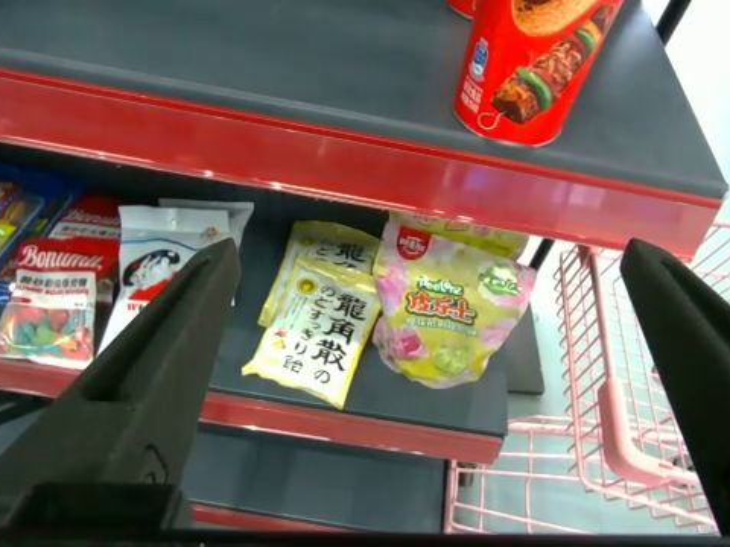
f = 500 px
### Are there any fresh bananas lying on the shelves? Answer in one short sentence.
No, there are no fresh bananas on the shelves.

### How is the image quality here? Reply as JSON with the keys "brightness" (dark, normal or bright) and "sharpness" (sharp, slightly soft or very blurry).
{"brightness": "normal", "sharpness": "slightly soft"}

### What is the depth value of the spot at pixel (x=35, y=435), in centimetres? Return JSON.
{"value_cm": 7.4}

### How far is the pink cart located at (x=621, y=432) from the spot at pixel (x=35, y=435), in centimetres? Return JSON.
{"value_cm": 42.8}

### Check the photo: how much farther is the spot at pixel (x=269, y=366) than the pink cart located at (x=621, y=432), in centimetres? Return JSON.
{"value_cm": 21.7}

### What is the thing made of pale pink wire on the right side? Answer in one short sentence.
It is a wire shopping cart or basket.

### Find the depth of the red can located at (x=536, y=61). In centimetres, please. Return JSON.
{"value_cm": 23.3}

